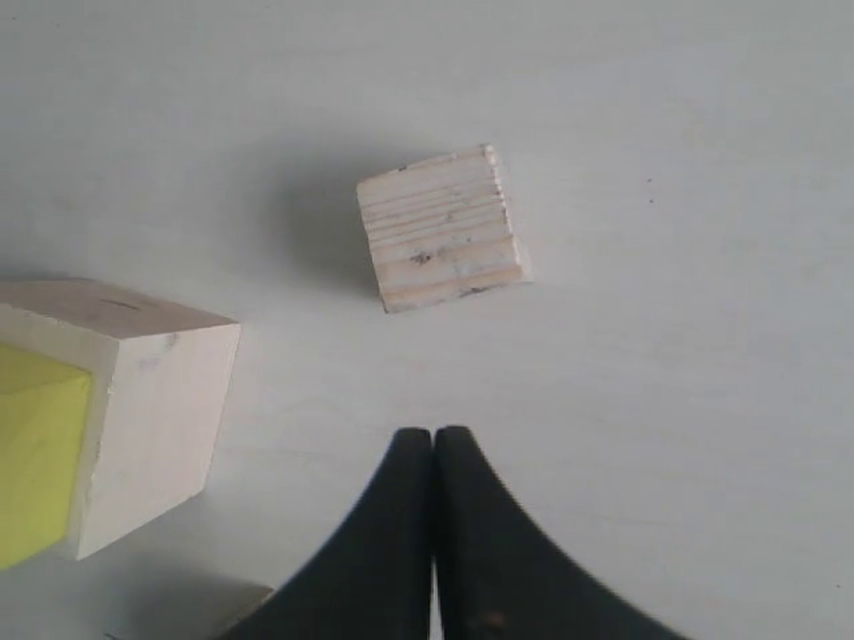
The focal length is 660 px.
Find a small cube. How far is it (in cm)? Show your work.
Location: (443, 243)
Edge pixels: (425, 161), (459, 298)
Span in the image = √((459 − 425)² + (298 − 161)²) = 141 px
True span ≈ 4.8 cm
Depth = focal length × true span / span in the image = 660 × 4.8 / 141 = 22.5 cm
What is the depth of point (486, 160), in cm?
21.7
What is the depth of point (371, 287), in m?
0.28
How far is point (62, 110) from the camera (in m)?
0.31
